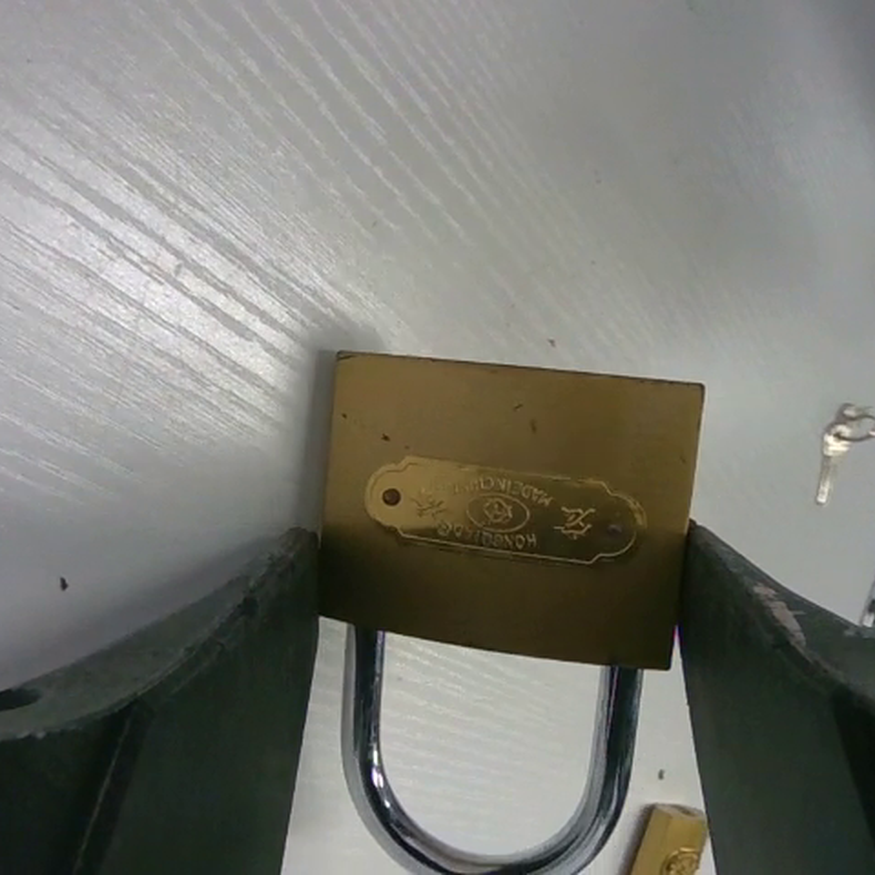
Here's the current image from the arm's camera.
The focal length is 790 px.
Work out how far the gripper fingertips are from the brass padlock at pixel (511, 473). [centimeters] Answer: 1.8 cm.
